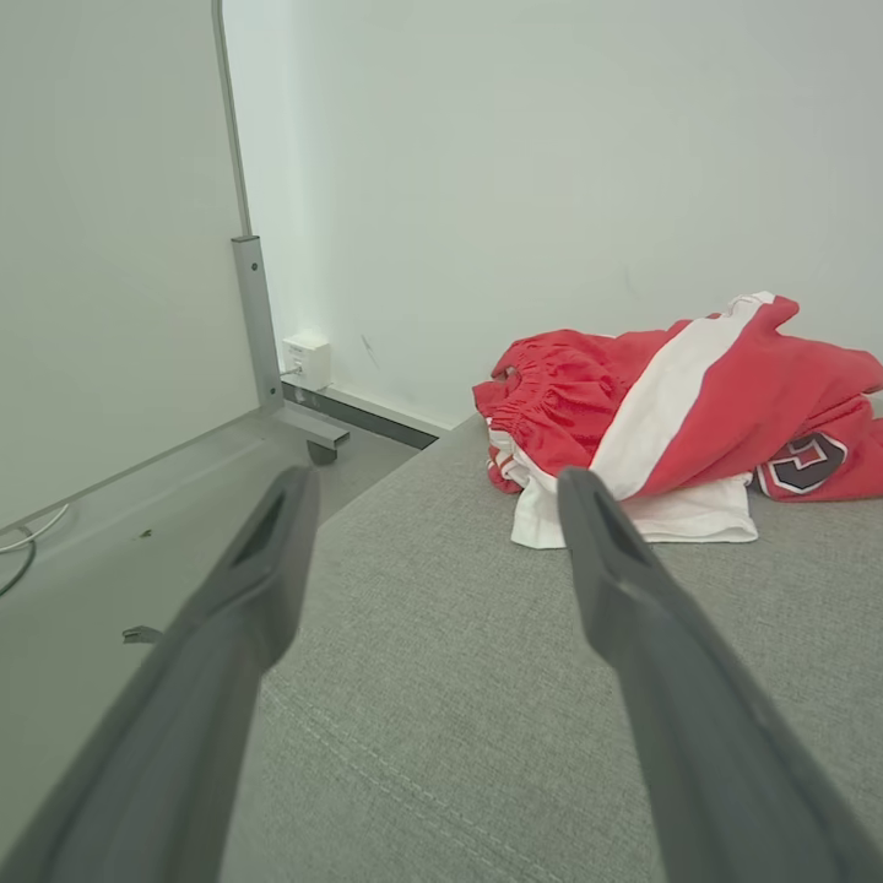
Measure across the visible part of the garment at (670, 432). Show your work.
Physical size ≈ 21.6 cm
Edges: (488, 466), (865, 396)
Apparent size = √((865 − 488)² + (466 − 396)²) = 383 px
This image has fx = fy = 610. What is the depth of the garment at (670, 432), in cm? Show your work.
Distance from the camera = focal length × physical size ÷ apparent size = 610 × 21.6 ÷ 383 = 34.4 cm
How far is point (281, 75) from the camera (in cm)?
89.1
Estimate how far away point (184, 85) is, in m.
0.770
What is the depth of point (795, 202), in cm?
60.5
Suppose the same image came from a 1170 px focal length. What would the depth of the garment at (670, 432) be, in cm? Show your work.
Distance from the camera = focal length × physical size ÷ apparent size = 1170 × 21.6 ÷ 383 = 66.0 cm
